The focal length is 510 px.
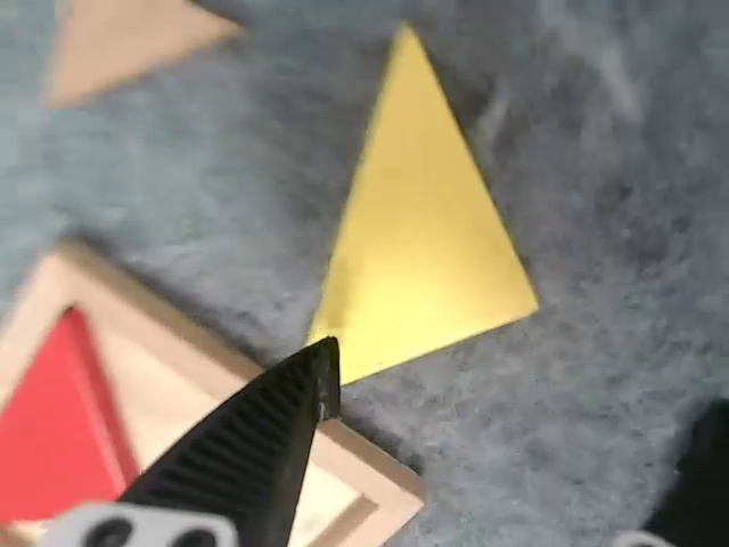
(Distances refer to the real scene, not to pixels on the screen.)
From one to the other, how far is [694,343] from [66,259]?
162mm

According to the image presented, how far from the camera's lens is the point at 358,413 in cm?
14.9

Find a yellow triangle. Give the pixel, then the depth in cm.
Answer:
[422, 229], 12.8 cm

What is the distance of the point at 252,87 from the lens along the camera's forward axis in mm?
122

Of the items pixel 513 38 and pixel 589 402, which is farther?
pixel 589 402

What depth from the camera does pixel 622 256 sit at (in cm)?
12.5

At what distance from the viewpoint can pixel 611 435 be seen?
0.14m

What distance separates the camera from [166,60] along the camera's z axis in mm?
122

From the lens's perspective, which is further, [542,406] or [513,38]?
[542,406]

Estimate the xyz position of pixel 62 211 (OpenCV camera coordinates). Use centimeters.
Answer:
(-8.3, -1.7, 13.7)

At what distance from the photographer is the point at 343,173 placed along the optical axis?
0.13 metres

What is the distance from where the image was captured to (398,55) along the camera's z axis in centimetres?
11.5

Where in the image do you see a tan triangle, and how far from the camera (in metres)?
[114, 41], 0.121 metres

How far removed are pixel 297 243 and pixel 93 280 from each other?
0.175 ft

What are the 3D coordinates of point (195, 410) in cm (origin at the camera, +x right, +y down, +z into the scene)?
(-5.3, 4.0, 15.2)

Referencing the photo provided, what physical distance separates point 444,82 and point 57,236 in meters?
0.11

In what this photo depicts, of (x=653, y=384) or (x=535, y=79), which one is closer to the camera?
(x=535, y=79)

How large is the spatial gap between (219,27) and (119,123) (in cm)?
3.5

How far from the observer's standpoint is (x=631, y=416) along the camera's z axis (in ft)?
0.46
